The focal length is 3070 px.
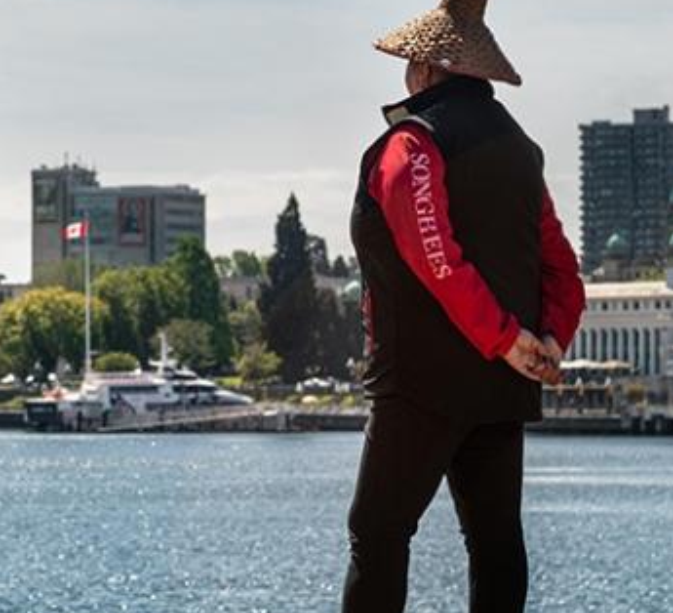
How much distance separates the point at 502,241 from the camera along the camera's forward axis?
13.8 m

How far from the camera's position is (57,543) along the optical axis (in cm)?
7308

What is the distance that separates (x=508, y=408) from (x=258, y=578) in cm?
4419

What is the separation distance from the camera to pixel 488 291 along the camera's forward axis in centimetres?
1350

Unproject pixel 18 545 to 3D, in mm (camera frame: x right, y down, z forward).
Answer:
(-7374, 5541, 71334)

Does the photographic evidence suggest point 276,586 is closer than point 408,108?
No

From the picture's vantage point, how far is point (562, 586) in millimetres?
55321

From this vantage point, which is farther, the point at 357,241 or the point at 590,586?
the point at 590,586

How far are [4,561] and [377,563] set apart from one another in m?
51.1

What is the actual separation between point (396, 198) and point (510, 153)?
67cm

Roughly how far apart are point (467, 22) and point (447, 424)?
74.9 inches

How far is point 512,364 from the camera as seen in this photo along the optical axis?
1363 centimetres

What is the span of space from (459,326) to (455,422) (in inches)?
17.1

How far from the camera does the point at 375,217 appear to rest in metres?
13.6

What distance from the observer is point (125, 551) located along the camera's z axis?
6944 centimetres

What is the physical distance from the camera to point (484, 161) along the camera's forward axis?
13.8 metres

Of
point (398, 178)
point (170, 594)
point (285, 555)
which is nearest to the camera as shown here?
point (398, 178)

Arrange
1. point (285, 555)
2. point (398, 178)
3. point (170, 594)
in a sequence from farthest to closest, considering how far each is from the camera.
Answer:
point (285, 555) → point (170, 594) → point (398, 178)

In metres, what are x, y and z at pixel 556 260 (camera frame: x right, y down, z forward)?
(1.02, -0.21, 14.15)

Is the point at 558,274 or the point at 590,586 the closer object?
the point at 558,274

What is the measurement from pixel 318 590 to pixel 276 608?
4702 millimetres

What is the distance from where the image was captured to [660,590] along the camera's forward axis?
182 ft

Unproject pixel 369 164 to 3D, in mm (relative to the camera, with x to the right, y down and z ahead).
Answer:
(149, -635, 13765)
